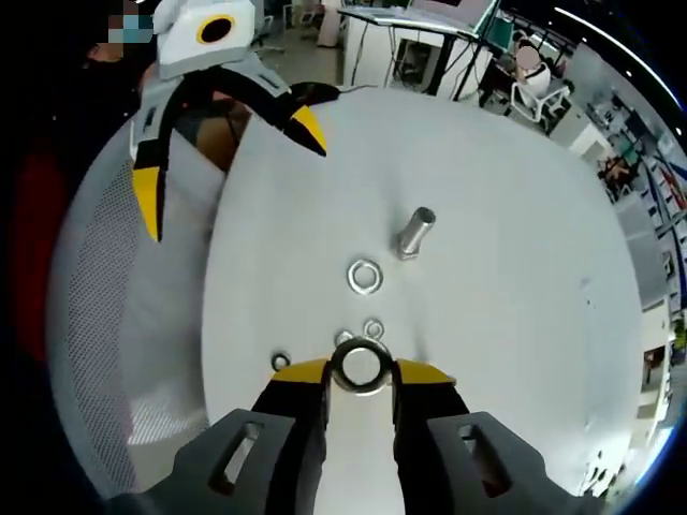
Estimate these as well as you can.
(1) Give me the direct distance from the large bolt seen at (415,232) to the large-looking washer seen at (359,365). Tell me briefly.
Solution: The distance is about 129 millimeters.
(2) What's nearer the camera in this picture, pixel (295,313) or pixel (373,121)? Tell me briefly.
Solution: pixel (295,313)
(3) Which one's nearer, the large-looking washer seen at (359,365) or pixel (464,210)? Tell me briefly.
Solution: It's the large-looking washer seen at (359,365).
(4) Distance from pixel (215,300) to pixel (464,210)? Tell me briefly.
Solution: Close to 314 millimeters.
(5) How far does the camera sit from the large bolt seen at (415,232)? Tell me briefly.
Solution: I'd estimate 189 millimeters.
